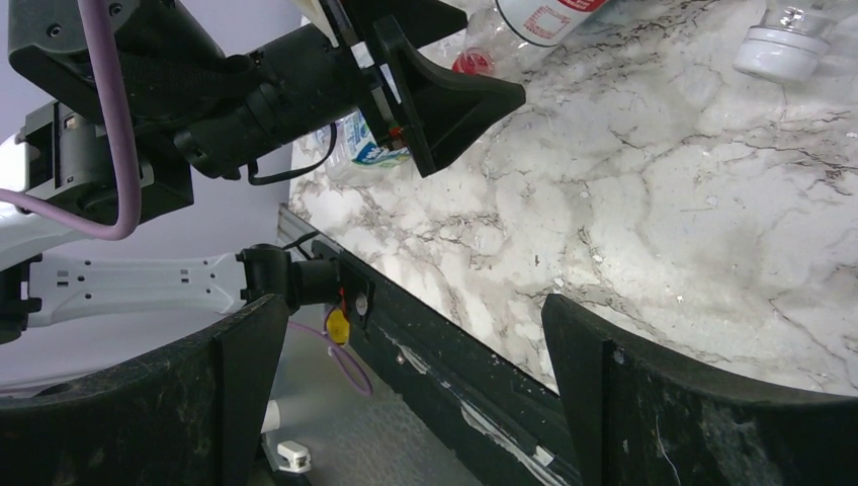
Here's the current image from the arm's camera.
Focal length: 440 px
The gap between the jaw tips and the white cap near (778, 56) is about 184 mm.
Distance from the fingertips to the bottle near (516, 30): 208 mm.
